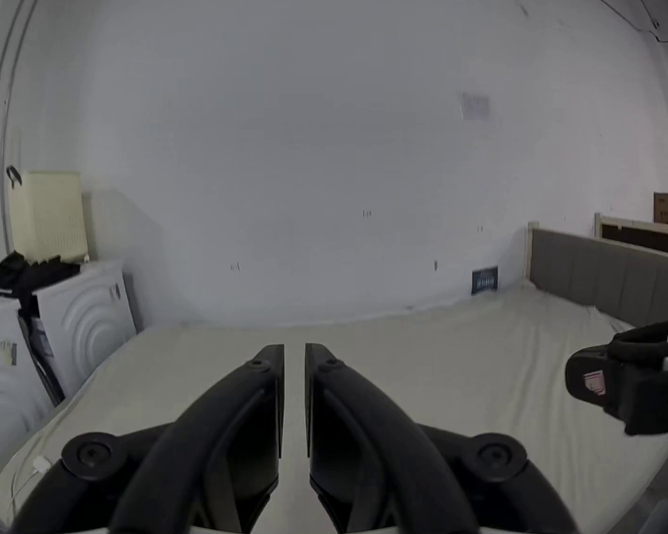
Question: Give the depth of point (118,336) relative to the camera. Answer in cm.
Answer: 98.9

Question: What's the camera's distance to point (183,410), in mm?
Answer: 611

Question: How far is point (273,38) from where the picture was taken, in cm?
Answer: 97.0

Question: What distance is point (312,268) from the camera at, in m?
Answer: 1.261

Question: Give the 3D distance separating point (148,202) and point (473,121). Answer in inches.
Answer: 68.8

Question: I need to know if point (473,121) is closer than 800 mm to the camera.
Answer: No.

